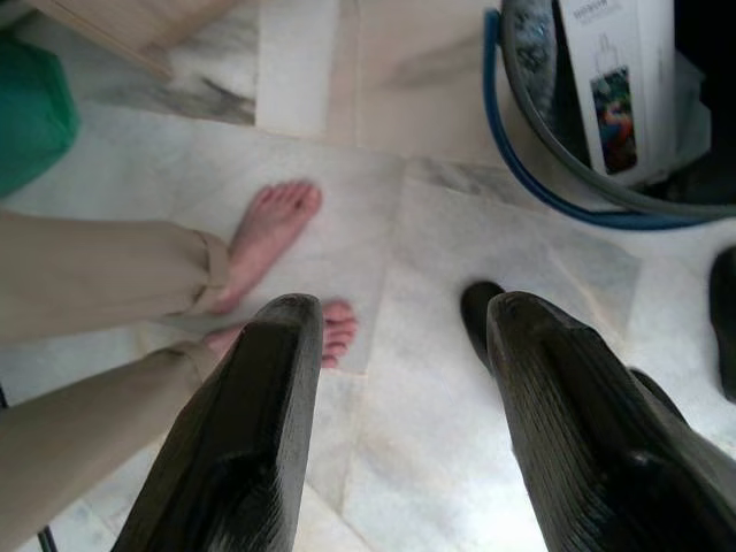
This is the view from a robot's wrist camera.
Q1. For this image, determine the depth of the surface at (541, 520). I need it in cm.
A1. Roughly 8.0 cm from the viewpoint.

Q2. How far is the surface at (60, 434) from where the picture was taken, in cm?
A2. About 40.7 cm.

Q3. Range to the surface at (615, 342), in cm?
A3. The camera is 60.0 cm from the surface at (615, 342).

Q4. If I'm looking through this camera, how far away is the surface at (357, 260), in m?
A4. It's about 0.669 m away.

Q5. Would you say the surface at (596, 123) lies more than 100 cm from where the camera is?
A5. no

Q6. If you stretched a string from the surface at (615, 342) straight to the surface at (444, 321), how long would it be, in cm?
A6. Roughly 22.0 cm in a straight line.

